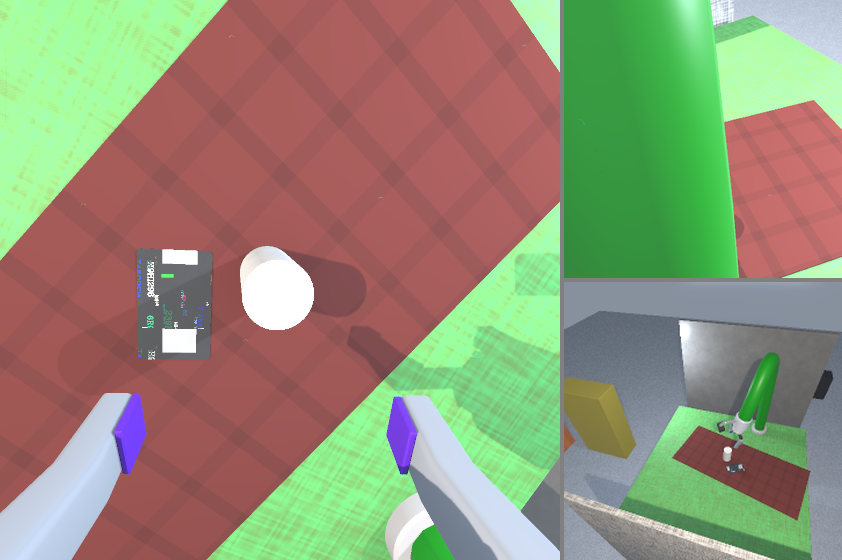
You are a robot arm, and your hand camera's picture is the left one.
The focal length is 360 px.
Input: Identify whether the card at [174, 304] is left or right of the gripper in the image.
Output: left
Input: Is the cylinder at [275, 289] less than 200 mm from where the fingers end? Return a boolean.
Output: True
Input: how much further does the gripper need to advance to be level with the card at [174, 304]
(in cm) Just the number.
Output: 15.6
